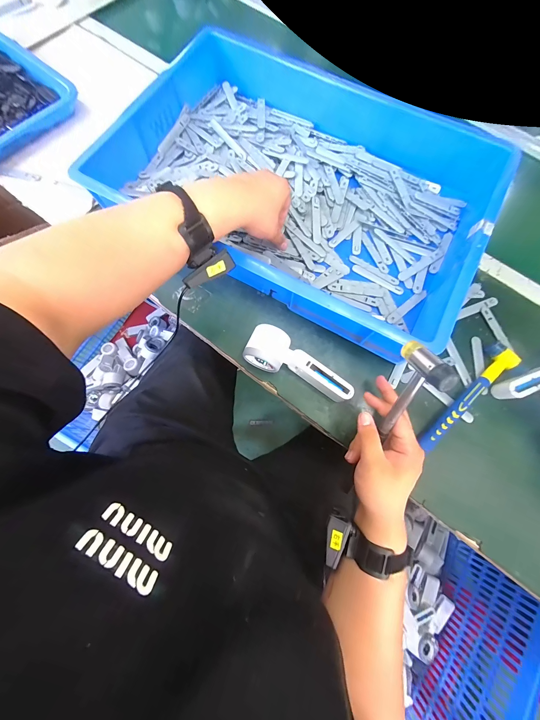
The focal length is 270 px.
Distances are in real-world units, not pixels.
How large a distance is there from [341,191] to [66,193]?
54.4cm

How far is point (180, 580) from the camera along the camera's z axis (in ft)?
0.706

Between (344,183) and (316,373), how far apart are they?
37.9cm

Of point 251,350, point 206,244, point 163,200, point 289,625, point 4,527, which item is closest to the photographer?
point 4,527

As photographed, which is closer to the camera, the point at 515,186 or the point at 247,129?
the point at 247,129

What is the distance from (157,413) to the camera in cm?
49.3

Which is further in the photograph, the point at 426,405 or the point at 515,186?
the point at 515,186

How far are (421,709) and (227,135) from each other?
1500 millimetres

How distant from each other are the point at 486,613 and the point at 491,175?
109.2 cm

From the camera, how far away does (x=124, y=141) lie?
44.2 cm

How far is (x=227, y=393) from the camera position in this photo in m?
0.613

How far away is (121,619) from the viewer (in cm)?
17.2

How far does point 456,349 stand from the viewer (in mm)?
433

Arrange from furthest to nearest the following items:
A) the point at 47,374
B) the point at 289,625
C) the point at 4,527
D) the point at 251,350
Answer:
the point at 251,350 → the point at 289,625 → the point at 47,374 → the point at 4,527

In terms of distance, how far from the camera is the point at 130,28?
28.87 inches

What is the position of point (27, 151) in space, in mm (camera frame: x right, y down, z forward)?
(-483, -415, 530)

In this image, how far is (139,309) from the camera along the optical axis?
3.933ft

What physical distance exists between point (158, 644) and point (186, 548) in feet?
0.228

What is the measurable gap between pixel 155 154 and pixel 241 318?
1.207 feet

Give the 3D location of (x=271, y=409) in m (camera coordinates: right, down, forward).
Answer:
(0.006, 0.211, 1.129)

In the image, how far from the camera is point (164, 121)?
1.641 feet

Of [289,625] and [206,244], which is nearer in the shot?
[289,625]

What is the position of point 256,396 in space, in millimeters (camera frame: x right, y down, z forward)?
(-58, 155, 1140)
